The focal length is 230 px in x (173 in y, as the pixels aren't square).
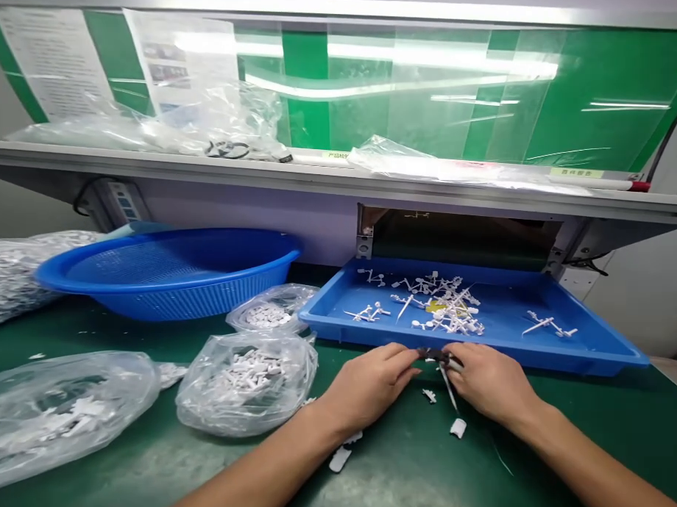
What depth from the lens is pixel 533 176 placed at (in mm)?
382

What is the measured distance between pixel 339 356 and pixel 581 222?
706 mm

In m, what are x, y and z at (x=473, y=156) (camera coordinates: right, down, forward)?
(0.291, -0.287, 0.454)

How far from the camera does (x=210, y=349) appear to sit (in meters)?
0.400

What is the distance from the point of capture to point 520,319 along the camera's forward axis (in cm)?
44.8

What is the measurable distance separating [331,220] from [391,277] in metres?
0.274

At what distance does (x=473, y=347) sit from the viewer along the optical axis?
293 mm

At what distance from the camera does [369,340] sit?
16.87 inches

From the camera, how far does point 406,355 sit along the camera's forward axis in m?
0.290

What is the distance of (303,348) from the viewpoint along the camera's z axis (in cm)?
37.3

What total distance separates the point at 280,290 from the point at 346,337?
21.4 centimetres

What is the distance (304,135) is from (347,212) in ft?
0.924

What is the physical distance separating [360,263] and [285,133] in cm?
47.3

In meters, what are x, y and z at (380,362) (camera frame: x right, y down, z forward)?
(0.051, 0.173, 0.280)

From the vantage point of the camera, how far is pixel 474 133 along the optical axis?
0.433 metres

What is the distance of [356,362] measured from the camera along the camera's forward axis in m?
0.303

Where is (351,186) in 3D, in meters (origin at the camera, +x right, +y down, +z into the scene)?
(0.026, -0.166, 0.438)

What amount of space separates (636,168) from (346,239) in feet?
2.365
